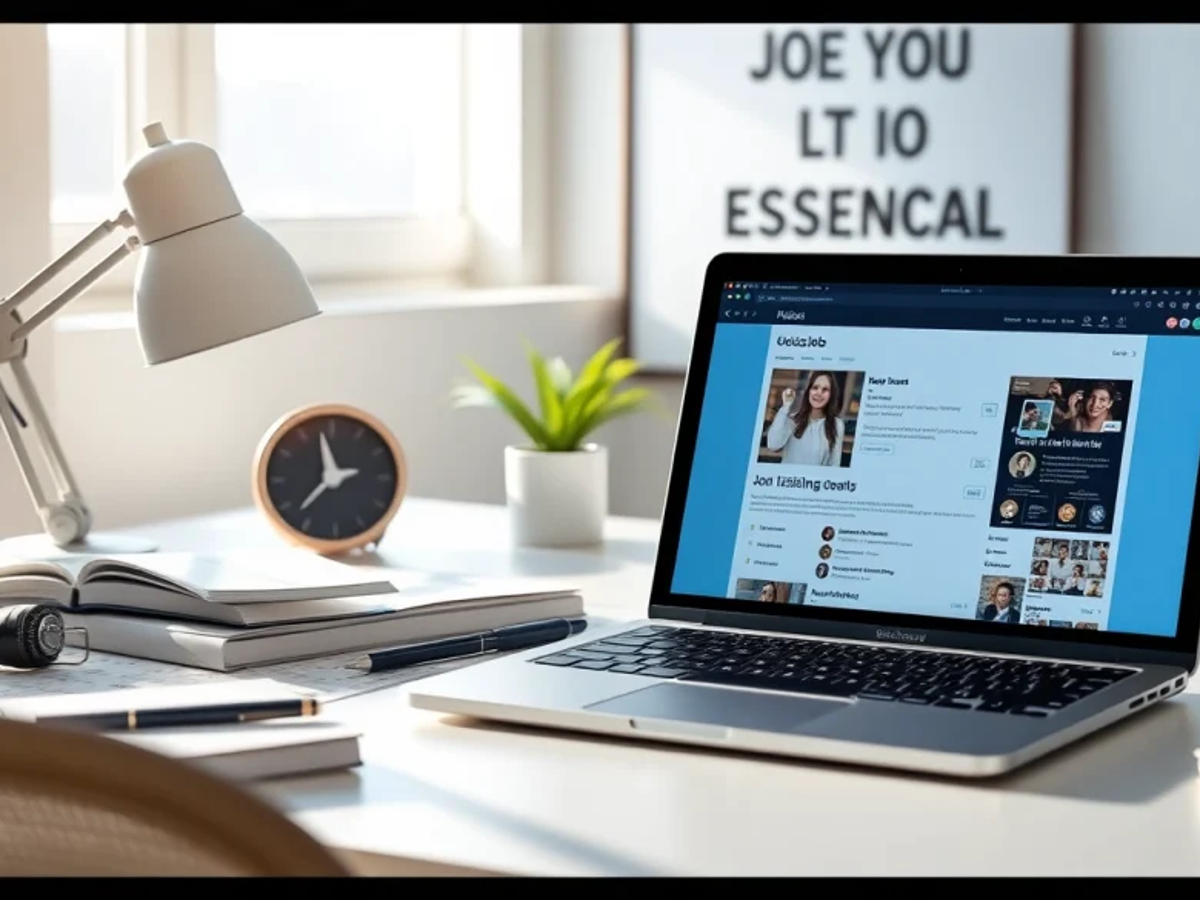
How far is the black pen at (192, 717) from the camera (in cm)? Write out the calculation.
Edges: (43, 724), (320, 708)
True span across the view: about 15.4 cm
Span in the image = sqrt((320 - 43)^2 + (724 - 708)^2) = 277 px
Focal length: about 1830 px
Distance = focal length * true span / span in the image = 1830 * 15.4 / 277 = 101.7 cm
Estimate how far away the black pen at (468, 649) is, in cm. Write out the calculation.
Edges: (348, 667), (587, 626)
True span across the view: about 17.2 cm
Span in the image = sqrt((587 - 348)^2 + (667 - 626)^2) = 242 px
Distance = focal length * true span / span in the image = 1830 * 17.2 / 242 = 130.1 cm
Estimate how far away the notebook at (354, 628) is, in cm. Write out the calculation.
Edges: (90, 644), (584, 612)
True span across the view: about 35.7 cm
Span in the image = sqrt((584 - 90)^2 + (644 - 612)^2) = 495 px
Distance = focal length * true span / span in the image = 1830 * 35.7 / 495 = 132.0 cm
